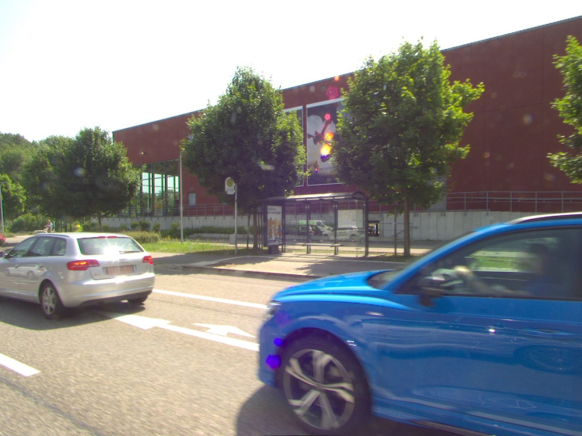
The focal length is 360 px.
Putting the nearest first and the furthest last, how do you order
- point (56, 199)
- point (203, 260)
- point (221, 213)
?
1. point (203, 260)
2. point (56, 199)
3. point (221, 213)

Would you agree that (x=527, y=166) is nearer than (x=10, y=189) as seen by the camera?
Yes

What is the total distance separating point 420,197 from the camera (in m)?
13.1

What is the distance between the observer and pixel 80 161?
24717 mm

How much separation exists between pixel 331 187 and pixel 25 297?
23.3 m

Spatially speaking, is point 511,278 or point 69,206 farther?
point 69,206

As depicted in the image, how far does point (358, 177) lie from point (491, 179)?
13545 mm

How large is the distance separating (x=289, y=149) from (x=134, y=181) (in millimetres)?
16242

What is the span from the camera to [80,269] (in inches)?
232

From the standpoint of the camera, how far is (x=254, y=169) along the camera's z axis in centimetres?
1612

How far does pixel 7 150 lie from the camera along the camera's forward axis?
268ft

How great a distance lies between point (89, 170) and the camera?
82.4 feet

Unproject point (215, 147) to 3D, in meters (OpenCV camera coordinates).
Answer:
(-3.34, -3.00, 16.02)

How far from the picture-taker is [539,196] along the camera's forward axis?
20.5m

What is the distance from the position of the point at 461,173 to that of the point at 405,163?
36.6ft

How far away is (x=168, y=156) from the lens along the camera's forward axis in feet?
128

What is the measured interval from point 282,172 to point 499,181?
14.4m

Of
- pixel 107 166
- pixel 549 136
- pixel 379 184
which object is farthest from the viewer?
pixel 107 166

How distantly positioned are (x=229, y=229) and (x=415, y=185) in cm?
2038

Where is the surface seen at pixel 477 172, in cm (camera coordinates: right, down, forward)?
(1178, -278, 2231)

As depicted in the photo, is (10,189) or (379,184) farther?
(10,189)

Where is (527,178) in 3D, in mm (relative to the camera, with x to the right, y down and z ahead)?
(13994, -2249, 20823)

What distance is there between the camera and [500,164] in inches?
851
